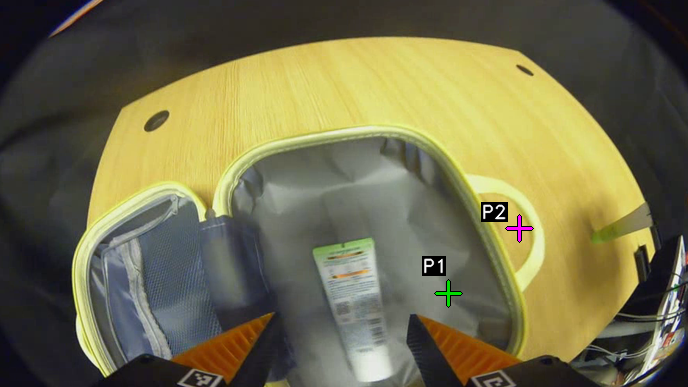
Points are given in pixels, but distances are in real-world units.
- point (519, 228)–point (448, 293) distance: 15.2 cm
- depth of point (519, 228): 27.4 cm
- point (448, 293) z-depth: 22.7 cm
